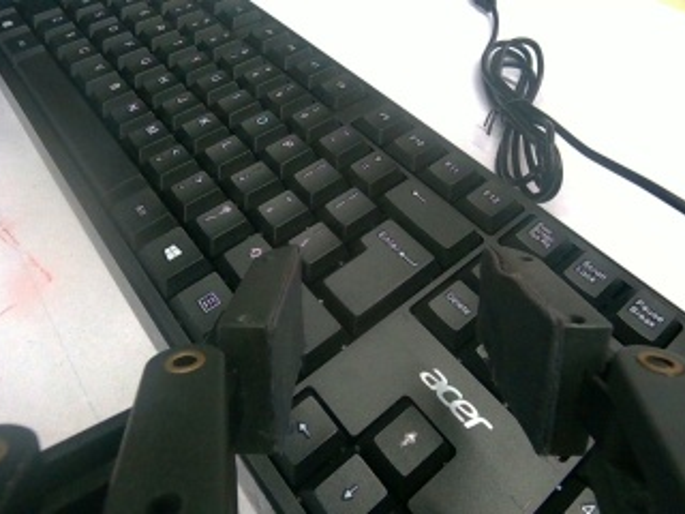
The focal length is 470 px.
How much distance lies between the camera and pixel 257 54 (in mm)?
218

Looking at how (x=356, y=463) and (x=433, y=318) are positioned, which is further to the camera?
(x=433, y=318)

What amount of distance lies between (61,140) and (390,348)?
0.160 m

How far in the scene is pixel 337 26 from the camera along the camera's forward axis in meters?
0.275

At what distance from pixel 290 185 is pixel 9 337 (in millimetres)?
107

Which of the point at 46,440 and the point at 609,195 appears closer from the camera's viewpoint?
the point at 46,440

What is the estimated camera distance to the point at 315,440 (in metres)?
0.118

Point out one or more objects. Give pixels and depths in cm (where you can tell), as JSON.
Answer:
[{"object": "coiled cable", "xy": [527, 129]}, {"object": "keyboard", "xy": [219, 161], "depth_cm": 17.5}]

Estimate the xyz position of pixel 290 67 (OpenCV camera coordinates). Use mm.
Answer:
(-24, -87, 214)

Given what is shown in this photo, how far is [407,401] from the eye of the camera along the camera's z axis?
4.98 inches

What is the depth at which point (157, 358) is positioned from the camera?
0.071 metres

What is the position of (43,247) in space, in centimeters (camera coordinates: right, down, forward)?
(-11.4, -0.4, 17.8)

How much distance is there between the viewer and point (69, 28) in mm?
235

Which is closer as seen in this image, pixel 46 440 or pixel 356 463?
pixel 356 463

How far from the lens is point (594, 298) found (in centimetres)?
13.9

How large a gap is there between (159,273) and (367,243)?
0.067m

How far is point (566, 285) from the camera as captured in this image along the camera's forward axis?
3.20 inches

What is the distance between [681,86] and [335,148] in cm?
20.4
